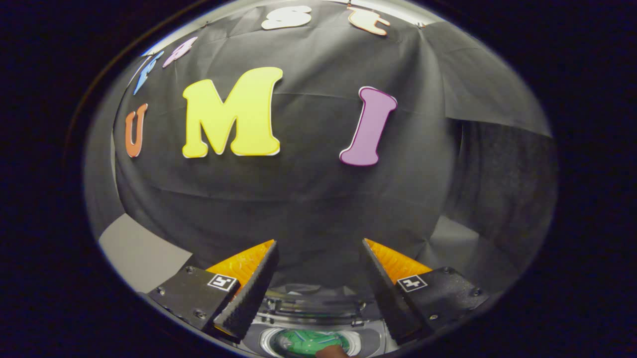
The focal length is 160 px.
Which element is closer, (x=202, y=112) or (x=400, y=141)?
(x=202, y=112)

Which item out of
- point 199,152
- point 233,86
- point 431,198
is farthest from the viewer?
point 431,198

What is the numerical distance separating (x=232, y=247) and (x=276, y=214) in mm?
357

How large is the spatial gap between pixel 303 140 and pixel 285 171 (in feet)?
0.384

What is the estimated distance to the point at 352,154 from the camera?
0.483 meters

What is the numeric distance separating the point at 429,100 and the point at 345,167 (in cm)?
42.3

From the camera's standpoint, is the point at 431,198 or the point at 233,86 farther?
the point at 431,198

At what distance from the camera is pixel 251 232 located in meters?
0.576

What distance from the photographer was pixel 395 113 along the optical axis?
0.448 metres

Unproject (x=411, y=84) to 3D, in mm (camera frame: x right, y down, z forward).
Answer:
(308, -385, 387)

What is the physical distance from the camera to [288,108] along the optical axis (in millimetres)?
388

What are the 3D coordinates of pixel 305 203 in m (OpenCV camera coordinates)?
(-0.060, 0.087, 0.541)

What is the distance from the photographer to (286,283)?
0.791 meters

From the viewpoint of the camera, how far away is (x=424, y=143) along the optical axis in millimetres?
458

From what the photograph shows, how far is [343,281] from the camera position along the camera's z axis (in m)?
0.753

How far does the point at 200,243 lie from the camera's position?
0.590m

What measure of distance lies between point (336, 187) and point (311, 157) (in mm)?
145
